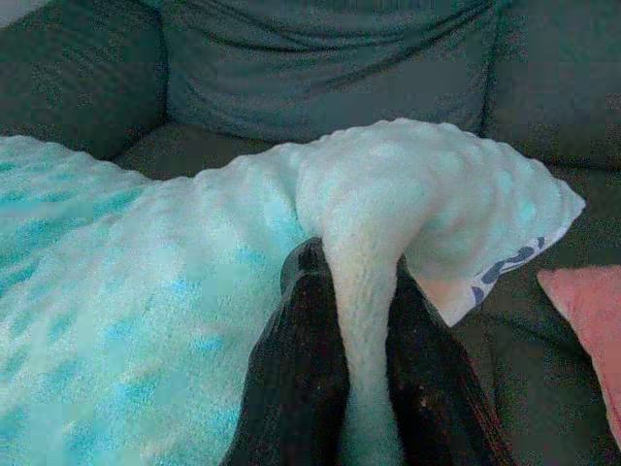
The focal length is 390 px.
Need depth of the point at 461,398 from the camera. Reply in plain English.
The depth of the point at 461,398 is 2.2in.
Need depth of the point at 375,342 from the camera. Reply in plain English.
The depth of the point at 375,342 is 2.5in.
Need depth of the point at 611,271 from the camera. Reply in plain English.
The depth of the point at 611,271 is 13.1in.
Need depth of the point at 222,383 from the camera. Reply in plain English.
The depth of the point at 222,383 is 3.2in.
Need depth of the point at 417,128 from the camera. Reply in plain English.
The depth of the point at 417,128 is 4.7in.
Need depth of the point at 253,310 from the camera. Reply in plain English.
The depth of the point at 253,310 is 3.7in.
